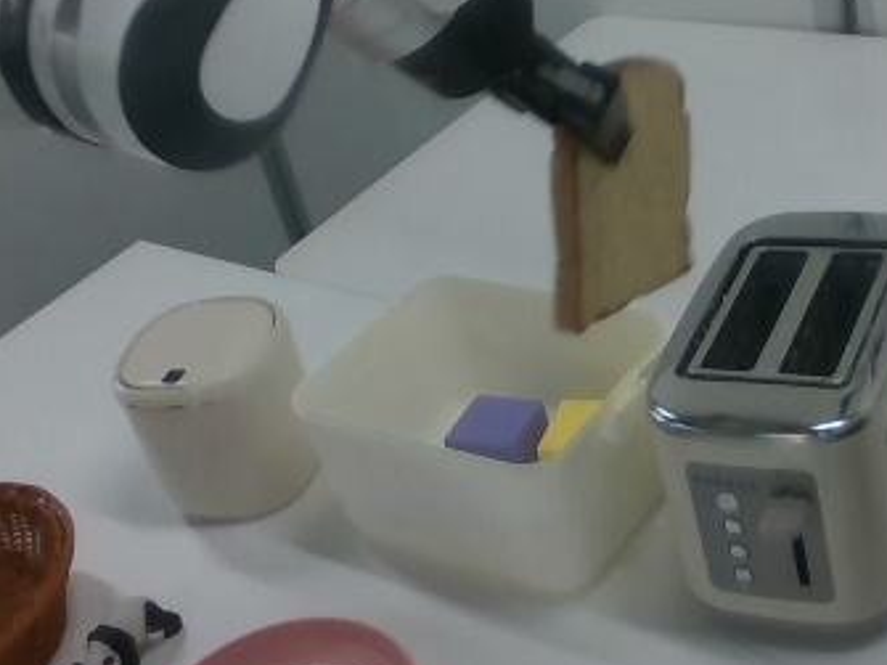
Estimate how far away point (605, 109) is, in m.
0.817
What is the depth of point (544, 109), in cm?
83.3
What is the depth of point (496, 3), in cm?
76.3
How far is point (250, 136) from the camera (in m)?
0.663
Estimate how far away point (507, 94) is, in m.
0.814
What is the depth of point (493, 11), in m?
0.763
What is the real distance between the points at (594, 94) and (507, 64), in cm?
4.7
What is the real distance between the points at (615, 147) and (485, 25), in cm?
14.4
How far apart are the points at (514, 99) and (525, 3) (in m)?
0.055
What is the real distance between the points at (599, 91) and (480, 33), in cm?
7.0
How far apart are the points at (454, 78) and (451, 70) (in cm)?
0.6
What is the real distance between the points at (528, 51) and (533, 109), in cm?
5.0
